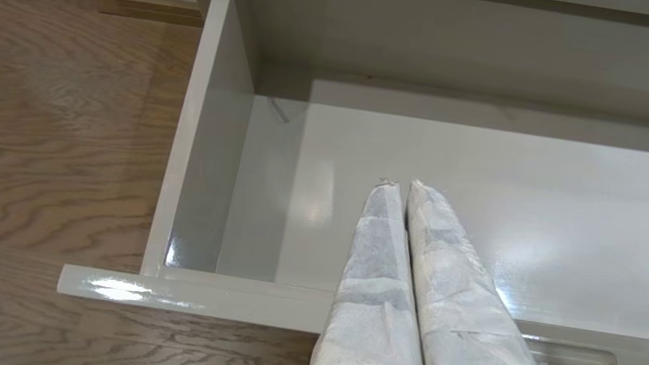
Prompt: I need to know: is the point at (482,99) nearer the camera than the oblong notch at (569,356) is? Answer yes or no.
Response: No.

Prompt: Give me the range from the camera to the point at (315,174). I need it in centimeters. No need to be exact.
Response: Around 56 cm.

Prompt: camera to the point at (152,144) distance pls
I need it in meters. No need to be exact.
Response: Around 1.01 m.

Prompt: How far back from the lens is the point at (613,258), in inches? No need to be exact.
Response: Around 20 in.

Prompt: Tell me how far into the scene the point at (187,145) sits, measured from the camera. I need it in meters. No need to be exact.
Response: Around 0.41 m.

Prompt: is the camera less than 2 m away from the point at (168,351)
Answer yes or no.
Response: Yes.

